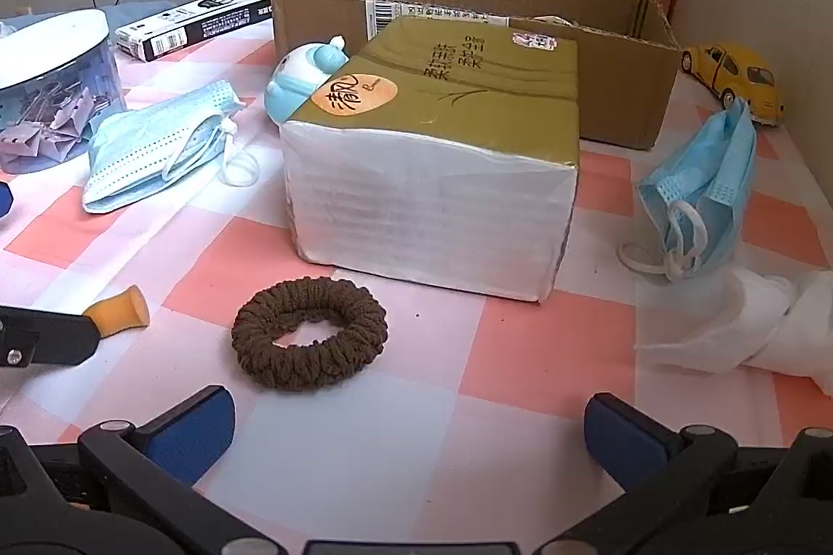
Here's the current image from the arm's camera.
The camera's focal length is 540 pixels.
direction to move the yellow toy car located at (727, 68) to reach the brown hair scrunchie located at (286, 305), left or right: left
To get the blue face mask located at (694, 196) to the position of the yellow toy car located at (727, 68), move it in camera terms 0.136 metres to the right, 0.126 metres up and 0.166 metres forward.
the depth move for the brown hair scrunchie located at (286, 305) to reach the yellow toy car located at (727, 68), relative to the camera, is farther
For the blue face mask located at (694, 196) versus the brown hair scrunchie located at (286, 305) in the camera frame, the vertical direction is up.
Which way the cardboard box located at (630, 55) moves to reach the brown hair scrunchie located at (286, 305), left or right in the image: left.
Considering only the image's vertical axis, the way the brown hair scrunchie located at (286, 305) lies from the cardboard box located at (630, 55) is down.
